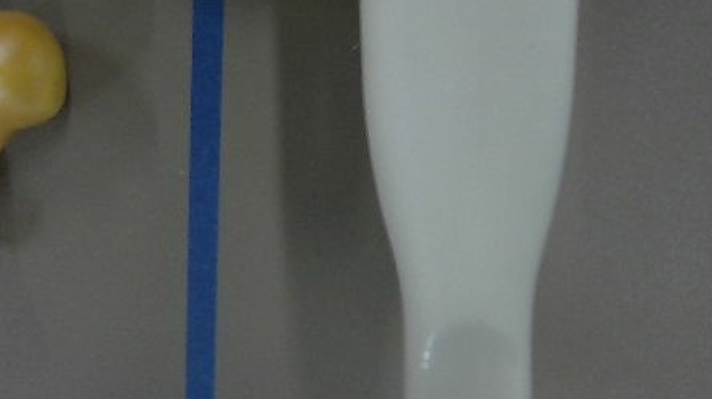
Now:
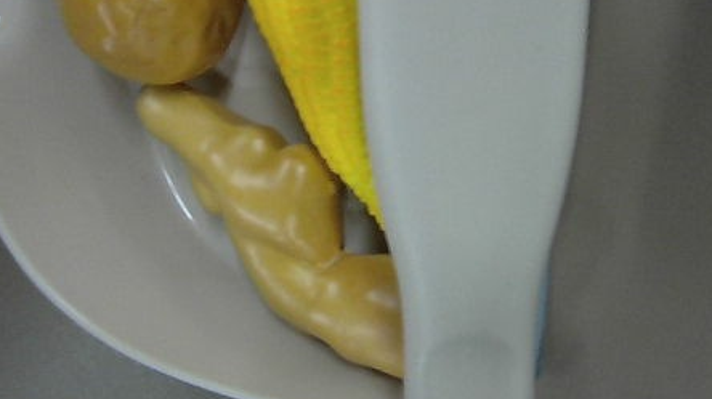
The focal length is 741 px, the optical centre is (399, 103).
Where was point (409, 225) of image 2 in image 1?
moved
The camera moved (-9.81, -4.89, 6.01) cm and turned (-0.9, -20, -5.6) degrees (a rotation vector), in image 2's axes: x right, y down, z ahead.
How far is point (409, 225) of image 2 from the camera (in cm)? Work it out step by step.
Same point in image 1: it moved, so can't triangulate
Depth ≈ 11.0 cm
